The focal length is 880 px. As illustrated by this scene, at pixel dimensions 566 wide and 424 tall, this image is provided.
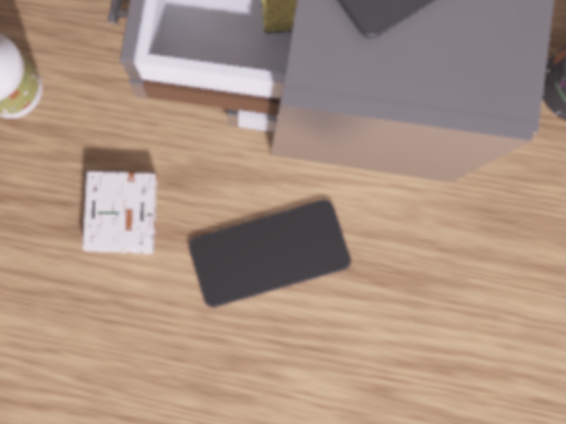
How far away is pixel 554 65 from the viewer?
89.7cm

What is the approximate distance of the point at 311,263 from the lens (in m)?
0.910

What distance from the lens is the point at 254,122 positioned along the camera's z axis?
87.7cm

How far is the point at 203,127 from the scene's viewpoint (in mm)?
926

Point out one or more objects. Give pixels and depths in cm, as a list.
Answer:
- box (120, 212): 88.5 cm

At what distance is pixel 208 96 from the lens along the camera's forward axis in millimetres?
785

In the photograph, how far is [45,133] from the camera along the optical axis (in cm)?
91.7

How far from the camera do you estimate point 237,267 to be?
0.906m

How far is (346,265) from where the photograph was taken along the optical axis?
91.2 cm
